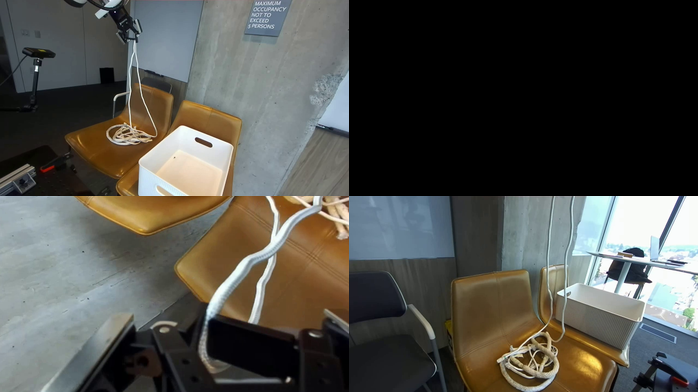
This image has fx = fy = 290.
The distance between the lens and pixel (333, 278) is 624 mm.
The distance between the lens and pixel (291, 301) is 581 mm.
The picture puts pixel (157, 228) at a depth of 558 mm.
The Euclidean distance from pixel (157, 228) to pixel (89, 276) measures 242 mm.
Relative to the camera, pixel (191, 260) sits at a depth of 559 mm.
